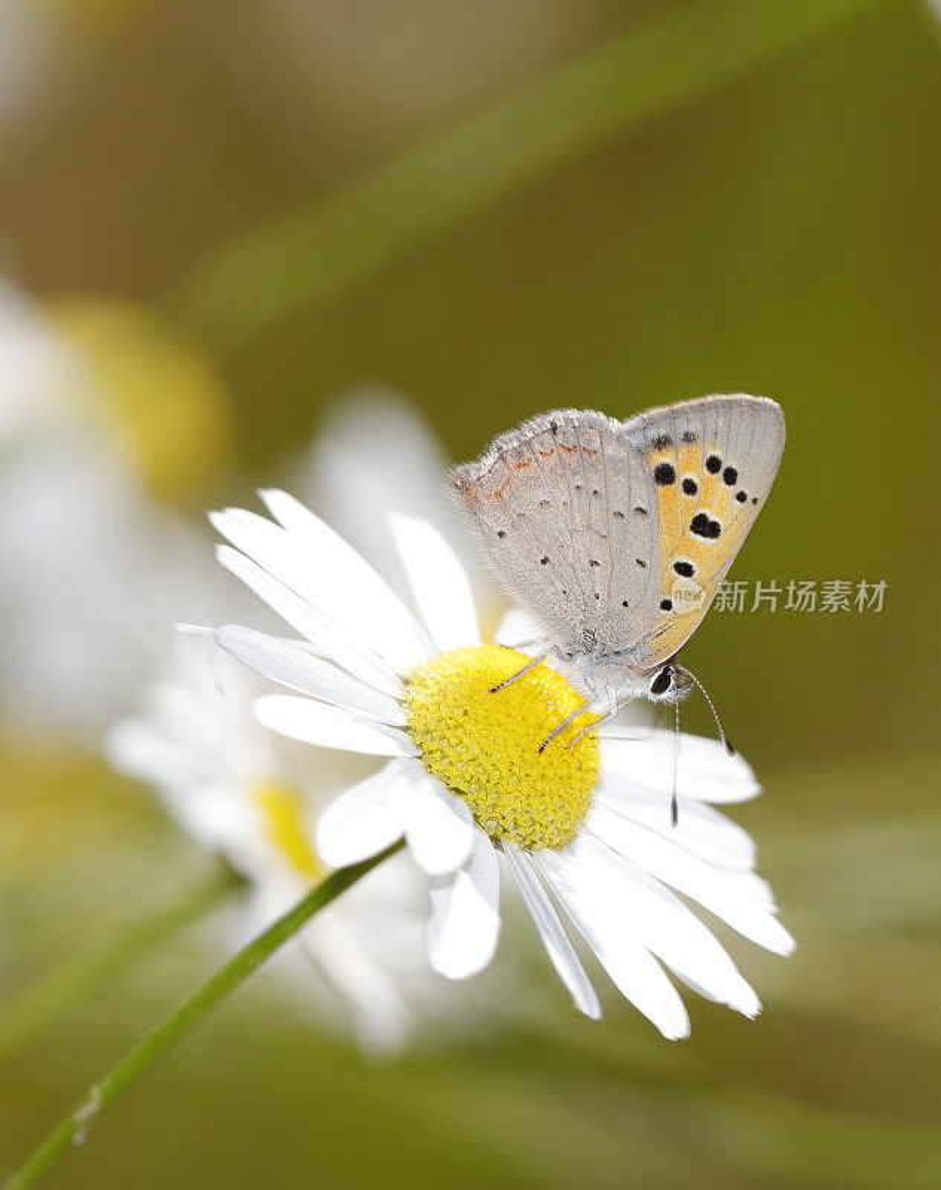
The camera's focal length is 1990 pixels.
[request] Tell me how long the white daisy flower at (498, 772) is, end to end. Measure in cm. No need to be exact.
[reply] 4
[request] For my lab report, what is the width of the butterfly at (622, 531)? Measure in cm. No need to be exact.
[reply] 2
[request] how far away is the butterfly at (622, 531) from the camera in this shot
Measure in cm. No need to be exact.
[reply] 11
[request] Please estimate how far the white petal at (663, 925) lies from the butterfly at (622, 531). Measure in cm. No need to be exact.
[reply] 2
